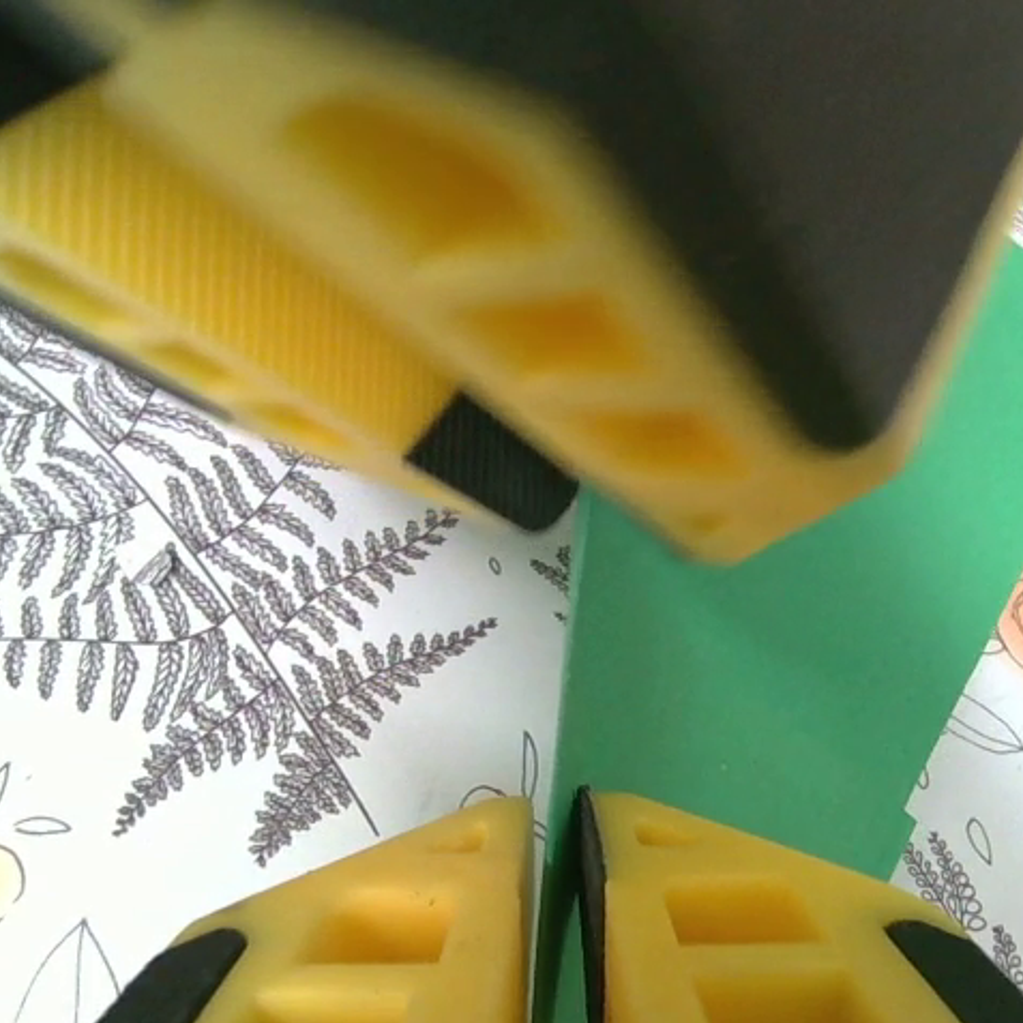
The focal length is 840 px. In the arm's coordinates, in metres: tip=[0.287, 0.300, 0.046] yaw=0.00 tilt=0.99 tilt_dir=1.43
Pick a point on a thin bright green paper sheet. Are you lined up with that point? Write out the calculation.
Thin bright green paper sheet: at (771, 695)
Going straight down, the gripper lands at: (549, 844)
Gap right in the image ≈ 0.041 m
Gap up in the image ≈ 0.026 m
Image right, in the arm's axes = (cos(yaw), sin(yaw)) = (cos(0.00), sin(0.00)) = (1.000, 0.000)
Image up, in the arm's axes = (-sin(yaw), cos(yaw)) = (0.000, 1.000)
Move = gap right × image right + gap up × image up = 0.041 × (1.000, 0.000) + 0.026 × (0.000, 1.000) = (0.041, 0.026) m
New position = tip + move = (0.287, 0.300) + (0.041, 0.026) = (0.328, 0.326) m
Length of the move = √(0.041² + 0.026²) = 0.049 m
Lined up (within 0.02 m)? 0.049 ≥ 0.02, so no
